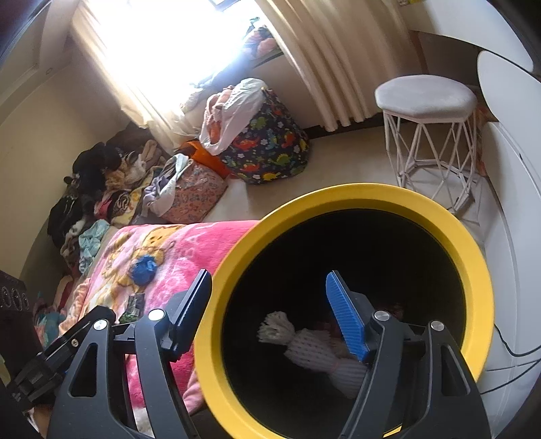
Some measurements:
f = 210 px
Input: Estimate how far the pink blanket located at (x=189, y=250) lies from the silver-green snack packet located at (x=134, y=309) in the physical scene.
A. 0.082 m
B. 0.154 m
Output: B. 0.154 m
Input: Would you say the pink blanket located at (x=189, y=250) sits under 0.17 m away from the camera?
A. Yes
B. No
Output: B. No
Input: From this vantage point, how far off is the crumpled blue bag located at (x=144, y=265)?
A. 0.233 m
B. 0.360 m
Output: B. 0.360 m
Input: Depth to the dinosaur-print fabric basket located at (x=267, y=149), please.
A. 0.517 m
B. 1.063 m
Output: B. 1.063 m
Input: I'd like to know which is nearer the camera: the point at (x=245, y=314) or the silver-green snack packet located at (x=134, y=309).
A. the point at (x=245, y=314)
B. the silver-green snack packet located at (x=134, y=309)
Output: A. the point at (x=245, y=314)
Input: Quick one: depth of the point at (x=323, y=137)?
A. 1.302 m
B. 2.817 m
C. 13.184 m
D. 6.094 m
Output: A. 1.302 m
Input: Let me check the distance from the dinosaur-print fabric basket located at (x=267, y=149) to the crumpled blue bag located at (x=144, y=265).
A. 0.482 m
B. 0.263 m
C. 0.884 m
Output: C. 0.884 m
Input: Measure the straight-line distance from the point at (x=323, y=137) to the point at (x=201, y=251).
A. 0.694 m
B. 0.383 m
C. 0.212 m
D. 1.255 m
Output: D. 1.255 m
